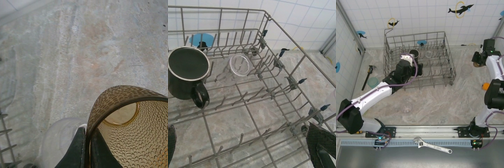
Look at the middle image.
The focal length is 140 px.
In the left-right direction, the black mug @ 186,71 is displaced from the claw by 10.2 cm to the left.
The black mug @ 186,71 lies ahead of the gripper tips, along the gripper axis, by 16.7 cm.
